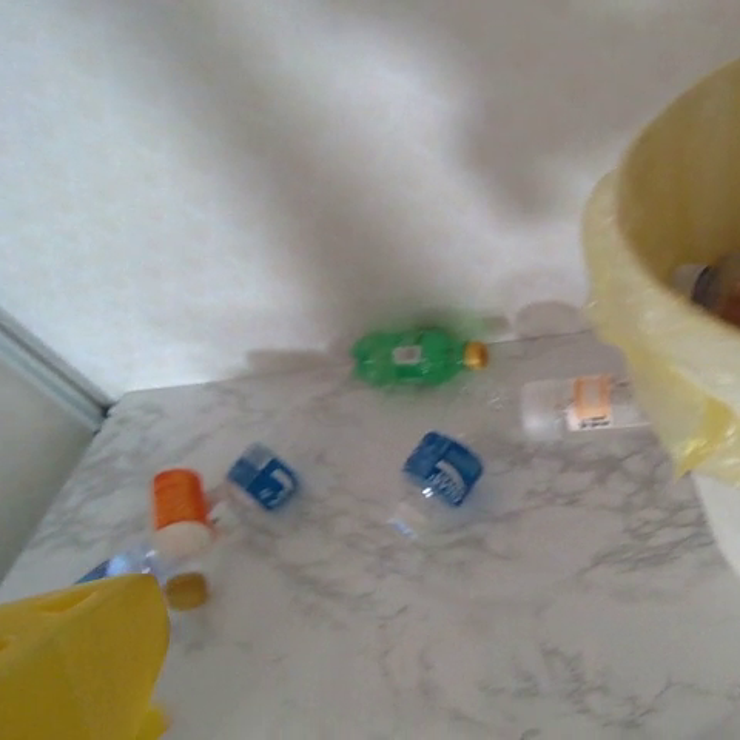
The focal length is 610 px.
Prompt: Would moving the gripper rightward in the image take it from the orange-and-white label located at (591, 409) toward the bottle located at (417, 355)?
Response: No.

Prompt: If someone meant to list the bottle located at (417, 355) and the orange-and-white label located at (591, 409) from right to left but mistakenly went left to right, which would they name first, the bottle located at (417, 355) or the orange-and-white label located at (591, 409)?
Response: The bottle.

